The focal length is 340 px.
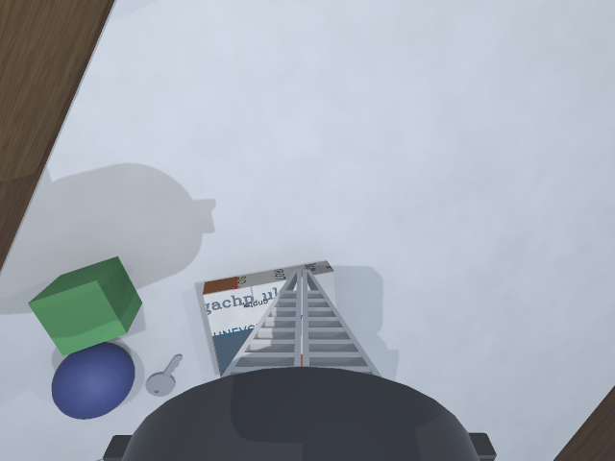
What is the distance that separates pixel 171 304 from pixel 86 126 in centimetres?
15.5

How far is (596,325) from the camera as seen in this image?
16.34 inches

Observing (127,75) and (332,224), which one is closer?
(127,75)

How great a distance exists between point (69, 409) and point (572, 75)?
501 millimetres

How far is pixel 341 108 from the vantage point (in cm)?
27.7

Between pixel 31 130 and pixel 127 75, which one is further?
pixel 31 130

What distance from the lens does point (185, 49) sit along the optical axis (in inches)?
9.56

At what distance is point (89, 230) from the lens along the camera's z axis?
26.5cm

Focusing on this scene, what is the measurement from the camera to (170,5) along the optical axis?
0.233m

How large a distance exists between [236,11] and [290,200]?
0.144 metres

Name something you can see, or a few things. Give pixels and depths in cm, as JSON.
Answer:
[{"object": "ball", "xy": [93, 380], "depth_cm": 24.9}, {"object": "key", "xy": [163, 379], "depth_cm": 31.3}, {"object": "block", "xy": [87, 305], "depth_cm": 23.6}]

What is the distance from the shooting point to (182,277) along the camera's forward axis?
291 mm

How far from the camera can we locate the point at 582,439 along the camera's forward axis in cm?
207.2

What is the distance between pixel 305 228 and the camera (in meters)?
0.301

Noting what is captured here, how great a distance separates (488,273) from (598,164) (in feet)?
0.507

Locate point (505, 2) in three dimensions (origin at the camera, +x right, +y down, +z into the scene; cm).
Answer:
(16.3, -18.8, 27.9)

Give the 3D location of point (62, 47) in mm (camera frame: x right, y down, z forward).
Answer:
(-635, -476, 880)

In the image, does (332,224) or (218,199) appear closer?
(218,199)
